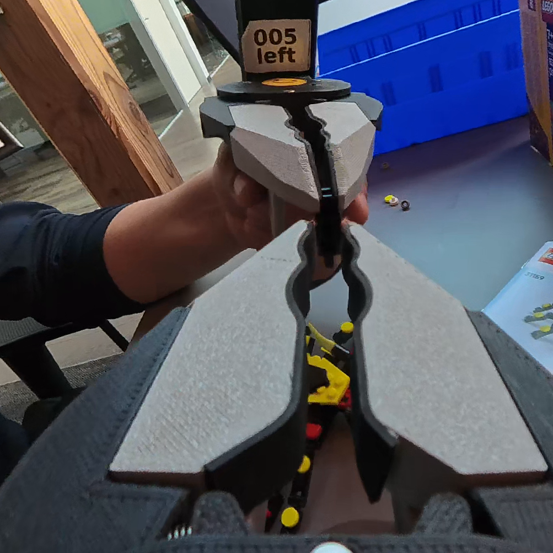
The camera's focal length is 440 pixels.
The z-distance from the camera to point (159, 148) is 1.297 m.
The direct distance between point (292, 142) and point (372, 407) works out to 0.112 m.
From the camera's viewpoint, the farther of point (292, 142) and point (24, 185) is point (24, 185).
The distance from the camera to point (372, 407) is 0.073 m.
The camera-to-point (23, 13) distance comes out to 0.980 m.
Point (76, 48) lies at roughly 1.053 m from the camera.
